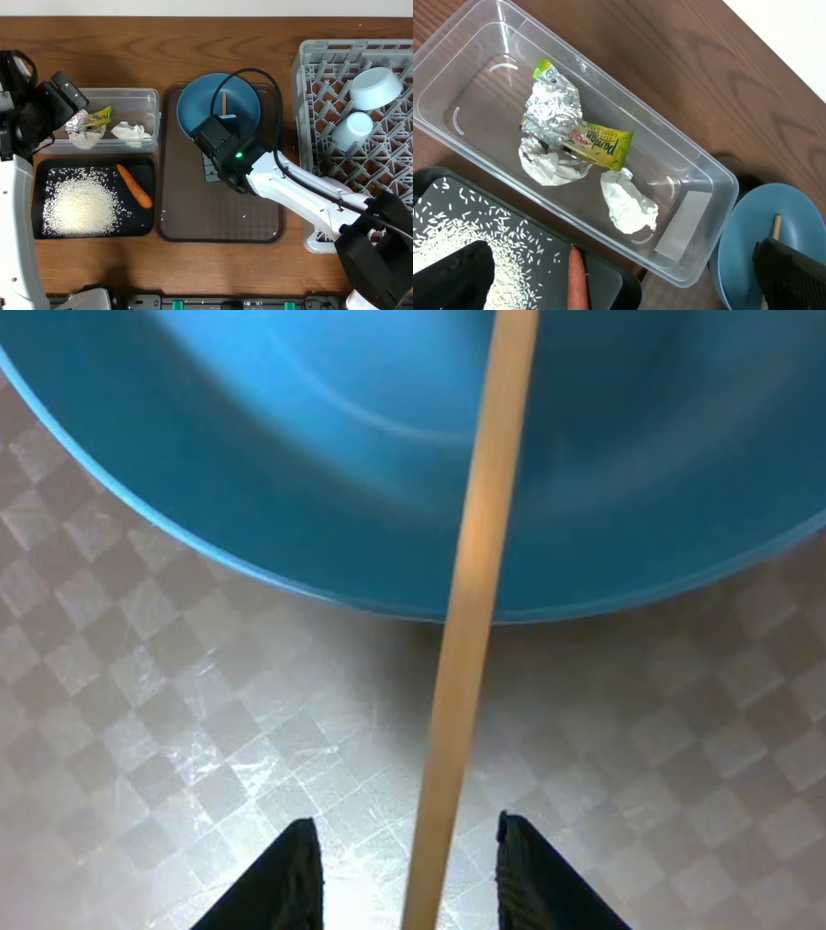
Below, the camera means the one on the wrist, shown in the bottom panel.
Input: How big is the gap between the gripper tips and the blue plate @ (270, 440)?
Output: 101mm away.
